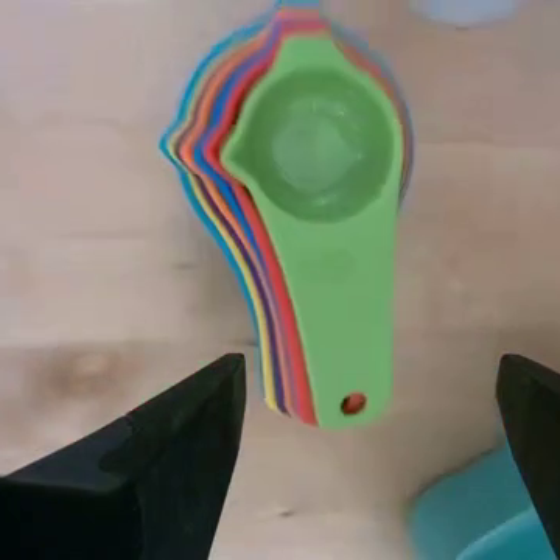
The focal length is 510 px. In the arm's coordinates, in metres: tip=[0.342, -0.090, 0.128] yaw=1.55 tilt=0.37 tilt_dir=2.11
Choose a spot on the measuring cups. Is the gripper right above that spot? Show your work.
Measuring cups: at (318, 148)
Going straight down, the gripper lands at: (298, 316)
Offset right in the picture ≈ 0.008 m
Offset up in the picture ≈ 0.055 m
Picture right, in the arm's axes = (cos(yaw), sin(yaw)) = (cos(1.55), sin(1.55)) = (0.021, 1.000)
Picture up, in the arm's axes = (-sin(yaw), cos(yaw)) = (-1.000, 0.021)
Move = offset right × picture right + offset up × picture up = 0.008 × (0.021, 1.000) + 0.055 × (-1.000, 0.021) = (-0.055, 0.009) m
Target = tip + move = (0.342, -0.090) + (-0.055, 0.009) = (0.287, -0.081) m
Length of the move = √((-0.055)² + 0.009²) = 0.056 m
Lined up (within 0.02 m)? 0.056 ≥ 0.02, so no
